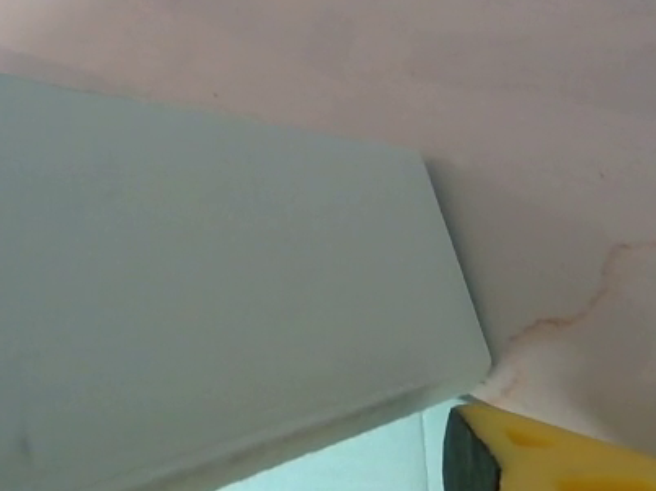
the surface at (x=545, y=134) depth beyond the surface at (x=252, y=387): 0.036m
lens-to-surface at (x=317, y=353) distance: 0.081m
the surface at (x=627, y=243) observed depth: 0.099m
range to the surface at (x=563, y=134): 0.106m
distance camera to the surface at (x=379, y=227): 0.101m
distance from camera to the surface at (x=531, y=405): 0.107m
